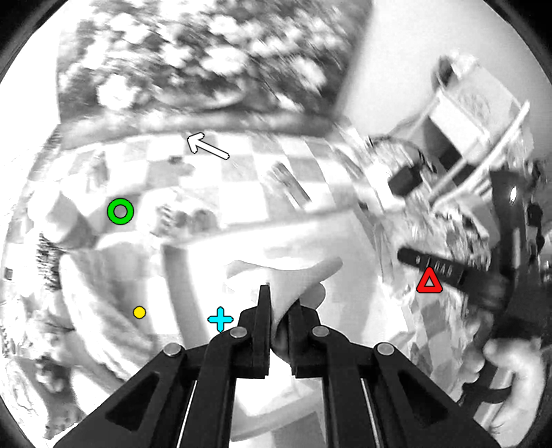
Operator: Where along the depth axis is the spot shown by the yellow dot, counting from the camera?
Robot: 19.7 cm.
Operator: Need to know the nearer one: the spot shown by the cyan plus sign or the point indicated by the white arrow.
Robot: The spot shown by the cyan plus sign.
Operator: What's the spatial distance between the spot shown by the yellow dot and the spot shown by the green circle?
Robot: 14.5 cm.
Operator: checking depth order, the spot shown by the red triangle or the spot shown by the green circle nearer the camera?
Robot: The spot shown by the green circle.
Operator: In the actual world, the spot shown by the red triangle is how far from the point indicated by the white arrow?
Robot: 53.9 cm.
